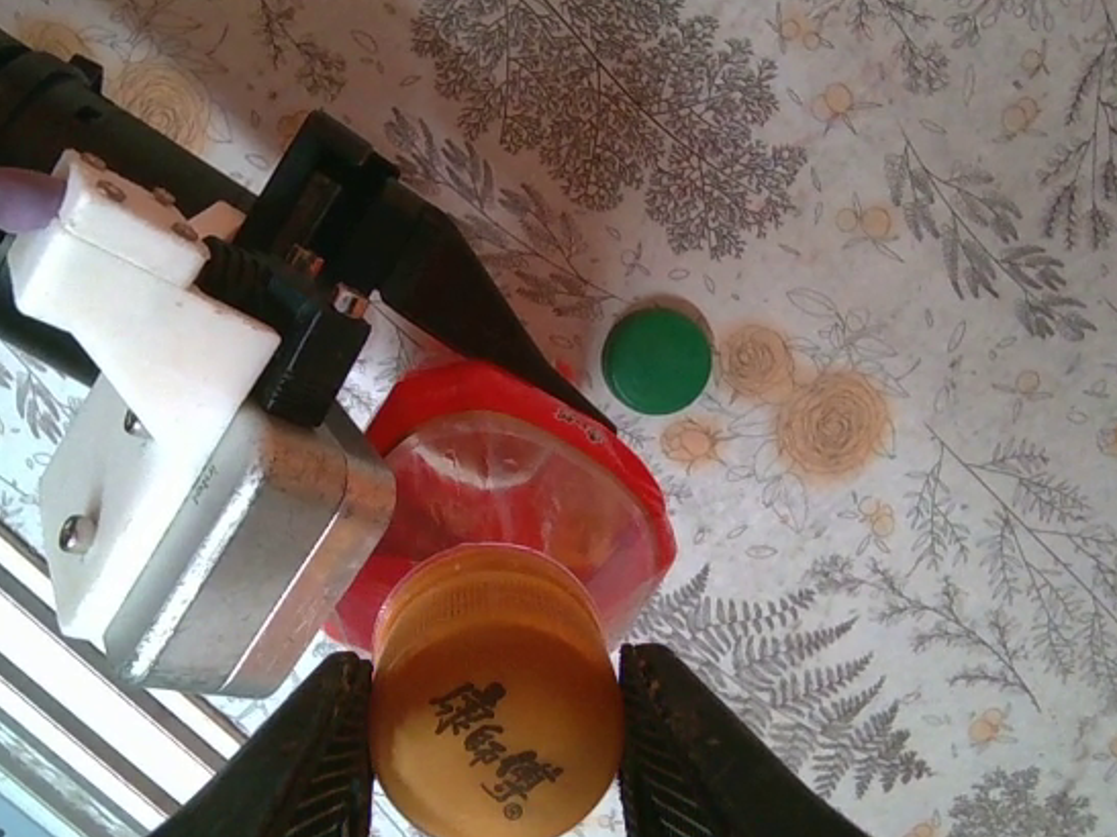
> Leaving out the nearer of the orange cap located at (493, 711) and the green cap located at (656, 360) to the camera, is the green cap located at (656, 360) the one left?
1: yes
2: no
1
> If the robot collected items in top-down order as shown in the photo, which of the orange cap located at (493, 711) or the green cap located at (656, 360) would be collected later?
1: the green cap
2: the orange cap
2
> Turn the image upside down: which of the green cap located at (656, 360) or the orange cap located at (493, 711) would now appear lower?
1: the orange cap
2: the green cap
2
